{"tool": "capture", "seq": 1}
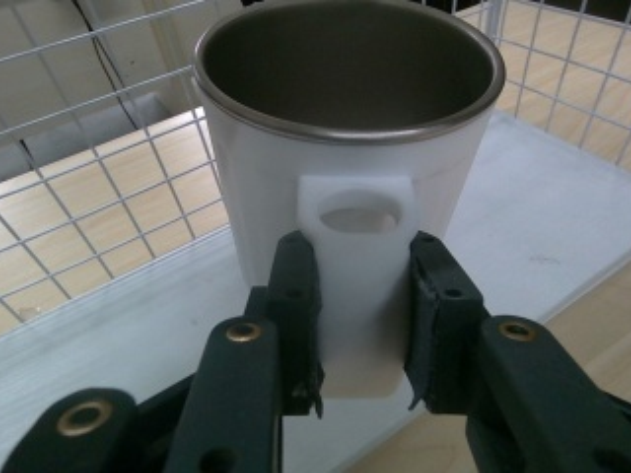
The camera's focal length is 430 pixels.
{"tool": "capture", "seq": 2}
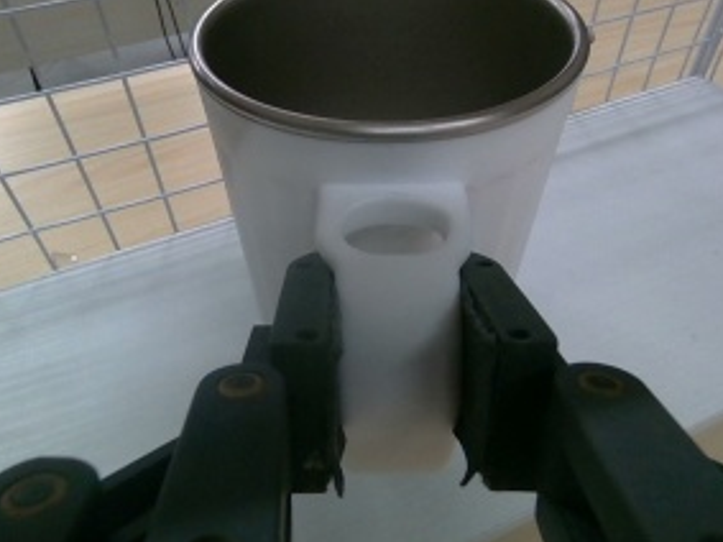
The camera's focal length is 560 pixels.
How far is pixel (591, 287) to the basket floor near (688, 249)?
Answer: About 4.6 cm apart.
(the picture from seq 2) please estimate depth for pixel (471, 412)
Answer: I'd say 8.7 cm.
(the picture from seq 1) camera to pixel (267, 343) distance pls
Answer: The depth is 6.7 cm.
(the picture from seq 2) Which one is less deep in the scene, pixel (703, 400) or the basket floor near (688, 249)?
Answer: The closer one is pixel (703, 400).
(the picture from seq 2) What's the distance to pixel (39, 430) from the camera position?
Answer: Roughly 17.0 cm.
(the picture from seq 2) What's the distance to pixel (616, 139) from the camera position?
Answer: Looks like 26.8 cm.
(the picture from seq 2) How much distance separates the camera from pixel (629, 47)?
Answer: The depth is 35.9 cm.
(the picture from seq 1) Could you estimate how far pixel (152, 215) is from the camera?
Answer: Estimated at 29.8 cm.
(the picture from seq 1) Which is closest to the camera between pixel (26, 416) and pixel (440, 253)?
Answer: The closer one is pixel (440, 253).
